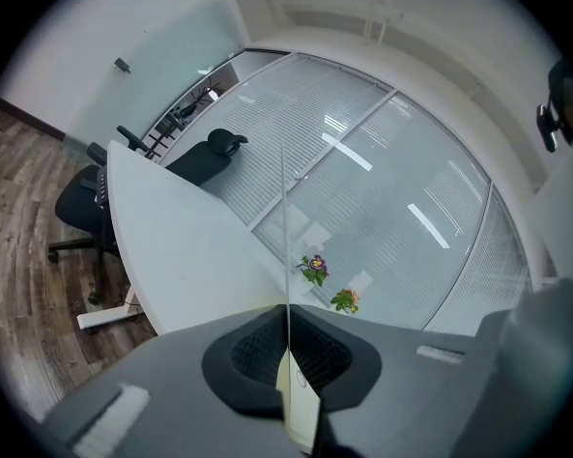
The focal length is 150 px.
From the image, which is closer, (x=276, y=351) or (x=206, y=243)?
(x=276, y=351)

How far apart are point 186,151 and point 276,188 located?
0.84 m

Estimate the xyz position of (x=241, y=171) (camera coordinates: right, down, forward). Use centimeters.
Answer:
(-26.9, -34.3, 81.4)

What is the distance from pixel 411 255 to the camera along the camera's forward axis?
1.982ft

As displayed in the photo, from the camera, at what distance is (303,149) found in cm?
76.9

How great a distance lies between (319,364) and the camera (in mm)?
61

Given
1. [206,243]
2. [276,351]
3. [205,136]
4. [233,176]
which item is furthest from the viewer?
[205,136]

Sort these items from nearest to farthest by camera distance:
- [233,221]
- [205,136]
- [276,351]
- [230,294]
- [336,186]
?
1. [276,351]
2. [230,294]
3. [233,221]
4. [336,186]
5. [205,136]

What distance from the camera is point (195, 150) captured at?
0.78 metres

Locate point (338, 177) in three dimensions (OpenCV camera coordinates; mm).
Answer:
(272, -273, 716)

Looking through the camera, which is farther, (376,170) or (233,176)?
(233,176)

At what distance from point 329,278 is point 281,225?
1.146 feet

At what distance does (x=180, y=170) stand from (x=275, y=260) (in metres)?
0.75

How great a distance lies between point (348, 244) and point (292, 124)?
80.2cm

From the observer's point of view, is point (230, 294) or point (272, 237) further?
point (272, 237)

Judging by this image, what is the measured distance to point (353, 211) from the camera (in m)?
0.68

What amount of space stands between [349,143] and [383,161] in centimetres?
21.9

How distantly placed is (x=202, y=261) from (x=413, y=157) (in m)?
1.12

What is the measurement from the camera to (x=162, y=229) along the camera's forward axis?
0.21m

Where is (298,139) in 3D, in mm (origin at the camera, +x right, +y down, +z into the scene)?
(68, -532, 786)

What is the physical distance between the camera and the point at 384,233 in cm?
64.3

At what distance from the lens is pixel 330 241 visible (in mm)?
681

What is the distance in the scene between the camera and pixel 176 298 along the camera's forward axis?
13.7cm
